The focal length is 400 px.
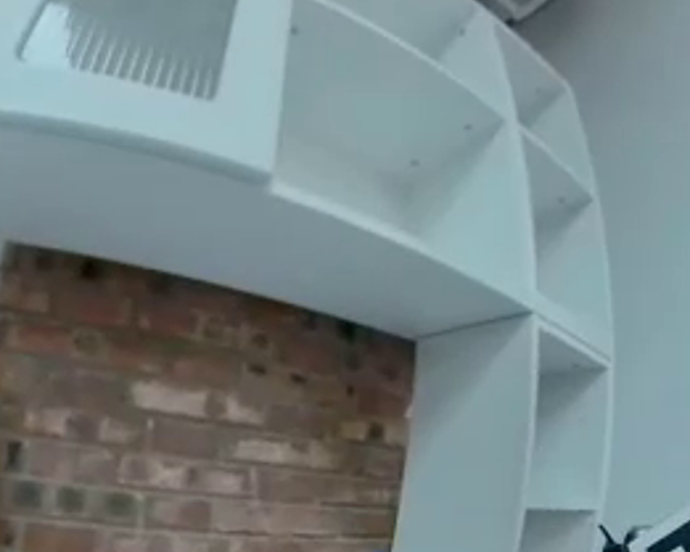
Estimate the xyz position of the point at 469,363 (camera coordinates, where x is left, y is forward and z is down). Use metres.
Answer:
(-0.191, 0.622, 0.123)

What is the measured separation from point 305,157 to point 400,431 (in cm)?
52.8

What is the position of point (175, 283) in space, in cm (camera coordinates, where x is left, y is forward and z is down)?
(25.4, 58.9, 0.2)

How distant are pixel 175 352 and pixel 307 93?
1.480ft

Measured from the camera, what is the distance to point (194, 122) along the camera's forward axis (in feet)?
1.077

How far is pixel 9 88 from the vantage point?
0.826 ft

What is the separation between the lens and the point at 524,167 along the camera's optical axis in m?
0.672

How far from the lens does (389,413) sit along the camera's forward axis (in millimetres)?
751

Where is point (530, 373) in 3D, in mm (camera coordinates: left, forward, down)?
(-249, 536, 115)

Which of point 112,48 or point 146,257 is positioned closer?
point 112,48

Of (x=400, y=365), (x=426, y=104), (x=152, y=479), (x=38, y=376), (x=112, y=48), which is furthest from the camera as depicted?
(x=400, y=365)

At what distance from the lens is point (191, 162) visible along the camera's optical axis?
1.085 ft

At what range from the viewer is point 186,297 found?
59.1 centimetres

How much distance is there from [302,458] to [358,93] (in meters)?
0.587

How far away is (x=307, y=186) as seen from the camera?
0.709m

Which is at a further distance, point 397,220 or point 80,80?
point 397,220

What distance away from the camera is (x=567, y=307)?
0.803 meters

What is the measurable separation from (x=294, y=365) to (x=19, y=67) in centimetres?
54.9

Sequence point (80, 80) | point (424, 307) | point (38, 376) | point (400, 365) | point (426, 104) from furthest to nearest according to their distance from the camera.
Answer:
point (400, 365) → point (426, 104) → point (424, 307) → point (38, 376) → point (80, 80)

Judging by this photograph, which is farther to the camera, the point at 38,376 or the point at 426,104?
the point at 426,104

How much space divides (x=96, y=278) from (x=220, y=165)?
32.5cm

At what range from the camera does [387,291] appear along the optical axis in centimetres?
56.6

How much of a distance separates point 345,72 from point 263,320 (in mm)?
398
